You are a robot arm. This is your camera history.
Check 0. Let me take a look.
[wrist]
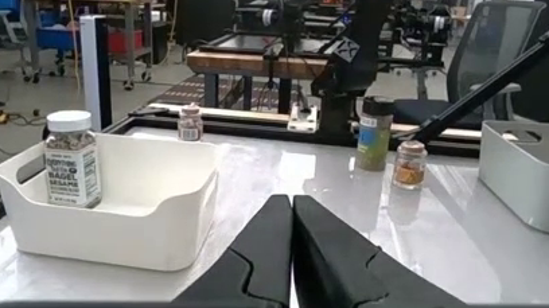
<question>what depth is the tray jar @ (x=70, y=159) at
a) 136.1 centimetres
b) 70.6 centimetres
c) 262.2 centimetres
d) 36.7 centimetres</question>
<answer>d</answer>
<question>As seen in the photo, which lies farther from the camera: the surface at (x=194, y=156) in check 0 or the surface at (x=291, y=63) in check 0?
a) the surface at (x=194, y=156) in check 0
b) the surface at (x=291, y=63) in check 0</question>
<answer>b</answer>
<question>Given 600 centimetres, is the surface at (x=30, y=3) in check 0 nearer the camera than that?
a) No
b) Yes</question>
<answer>b</answer>
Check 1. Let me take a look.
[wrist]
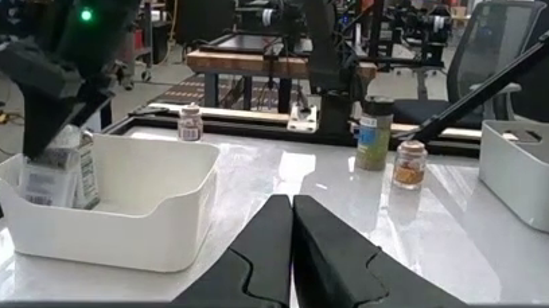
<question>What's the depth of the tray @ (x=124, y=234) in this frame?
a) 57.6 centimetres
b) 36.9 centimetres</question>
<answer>b</answer>
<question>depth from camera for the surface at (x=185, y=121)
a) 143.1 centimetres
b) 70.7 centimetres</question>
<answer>b</answer>
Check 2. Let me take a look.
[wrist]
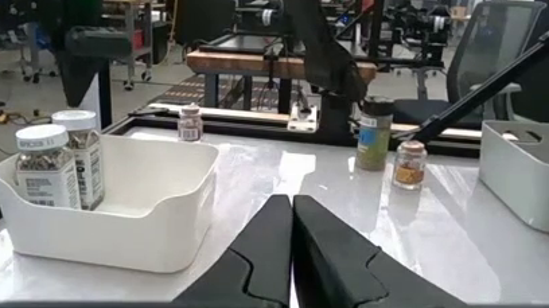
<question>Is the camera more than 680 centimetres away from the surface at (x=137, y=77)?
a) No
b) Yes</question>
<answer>a</answer>
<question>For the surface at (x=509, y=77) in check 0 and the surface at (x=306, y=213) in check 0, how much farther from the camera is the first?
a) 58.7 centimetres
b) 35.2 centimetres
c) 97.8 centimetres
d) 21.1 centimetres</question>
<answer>a</answer>
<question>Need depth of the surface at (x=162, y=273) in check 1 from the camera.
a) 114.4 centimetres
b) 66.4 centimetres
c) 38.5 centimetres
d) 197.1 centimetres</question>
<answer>c</answer>
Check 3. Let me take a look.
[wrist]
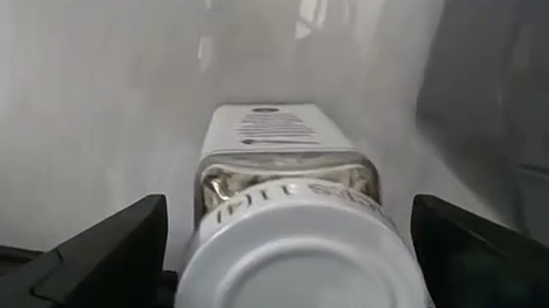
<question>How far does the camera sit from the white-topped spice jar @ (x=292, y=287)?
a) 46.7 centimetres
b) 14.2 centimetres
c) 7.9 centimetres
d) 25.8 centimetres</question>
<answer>c</answer>
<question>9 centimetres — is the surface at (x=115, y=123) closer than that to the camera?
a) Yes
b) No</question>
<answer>b</answer>
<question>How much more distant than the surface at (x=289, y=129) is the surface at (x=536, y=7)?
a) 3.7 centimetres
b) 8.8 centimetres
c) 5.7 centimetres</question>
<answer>a</answer>
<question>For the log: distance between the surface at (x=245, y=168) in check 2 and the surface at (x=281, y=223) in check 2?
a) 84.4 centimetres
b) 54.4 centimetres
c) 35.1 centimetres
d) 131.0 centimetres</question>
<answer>b</answer>
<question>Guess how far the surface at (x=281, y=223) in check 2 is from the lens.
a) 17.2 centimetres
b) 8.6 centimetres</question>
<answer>b</answer>
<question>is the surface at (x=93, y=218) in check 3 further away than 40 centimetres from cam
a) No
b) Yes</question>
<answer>a</answer>
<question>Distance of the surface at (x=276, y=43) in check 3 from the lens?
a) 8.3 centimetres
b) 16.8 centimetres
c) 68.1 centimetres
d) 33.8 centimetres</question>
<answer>b</answer>
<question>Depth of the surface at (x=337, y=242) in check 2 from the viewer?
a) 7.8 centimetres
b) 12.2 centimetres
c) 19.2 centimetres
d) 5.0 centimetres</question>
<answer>a</answer>
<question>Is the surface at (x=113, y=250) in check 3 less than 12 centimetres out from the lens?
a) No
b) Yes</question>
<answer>b</answer>
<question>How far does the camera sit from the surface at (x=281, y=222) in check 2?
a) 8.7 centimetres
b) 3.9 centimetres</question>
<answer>a</answer>
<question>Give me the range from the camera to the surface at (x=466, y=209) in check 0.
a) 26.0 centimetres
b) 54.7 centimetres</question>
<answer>b</answer>
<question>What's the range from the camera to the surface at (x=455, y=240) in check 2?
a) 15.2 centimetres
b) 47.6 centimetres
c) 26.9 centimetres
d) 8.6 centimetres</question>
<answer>b</answer>
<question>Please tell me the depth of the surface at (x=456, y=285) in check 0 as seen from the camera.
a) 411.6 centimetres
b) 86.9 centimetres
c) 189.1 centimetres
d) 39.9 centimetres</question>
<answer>d</answer>
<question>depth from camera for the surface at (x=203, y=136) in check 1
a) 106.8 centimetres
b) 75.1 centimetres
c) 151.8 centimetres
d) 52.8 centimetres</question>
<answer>b</answer>
